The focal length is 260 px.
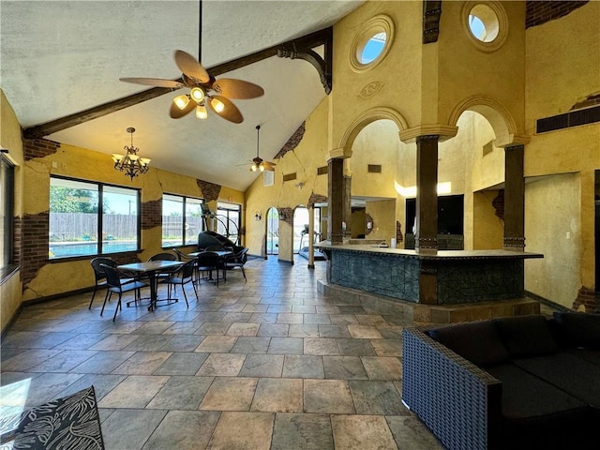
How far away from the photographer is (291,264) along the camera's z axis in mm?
9297

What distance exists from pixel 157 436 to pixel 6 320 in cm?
323

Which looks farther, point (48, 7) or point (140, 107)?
point (140, 107)

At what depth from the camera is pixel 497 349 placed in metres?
1.95

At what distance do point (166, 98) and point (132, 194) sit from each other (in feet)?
9.03

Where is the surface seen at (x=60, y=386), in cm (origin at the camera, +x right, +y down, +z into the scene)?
(-203, 137, 222)

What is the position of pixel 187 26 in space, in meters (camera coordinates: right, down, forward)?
(-1.40, -2.45, 3.25)

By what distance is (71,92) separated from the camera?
147 inches

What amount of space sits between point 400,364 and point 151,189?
272 inches

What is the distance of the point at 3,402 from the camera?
204 centimetres

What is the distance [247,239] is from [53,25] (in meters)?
8.96

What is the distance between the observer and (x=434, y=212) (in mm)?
3973

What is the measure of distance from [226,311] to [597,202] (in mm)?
6163

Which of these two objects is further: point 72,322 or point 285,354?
point 72,322

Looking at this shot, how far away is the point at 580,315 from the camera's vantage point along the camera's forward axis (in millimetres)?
2170

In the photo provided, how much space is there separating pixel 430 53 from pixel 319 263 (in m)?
7.47

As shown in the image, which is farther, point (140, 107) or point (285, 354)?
point (140, 107)

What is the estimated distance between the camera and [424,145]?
3.99 metres

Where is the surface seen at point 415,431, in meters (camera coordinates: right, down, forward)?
(0.77, 1.37, 1.74)

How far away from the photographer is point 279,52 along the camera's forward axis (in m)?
4.97

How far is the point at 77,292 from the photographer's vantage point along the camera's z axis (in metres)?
5.16

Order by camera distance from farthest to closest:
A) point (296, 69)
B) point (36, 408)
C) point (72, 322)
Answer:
point (296, 69) > point (72, 322) > point (36, 408)

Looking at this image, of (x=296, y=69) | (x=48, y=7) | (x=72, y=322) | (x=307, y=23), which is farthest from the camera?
(x=296, y=69)
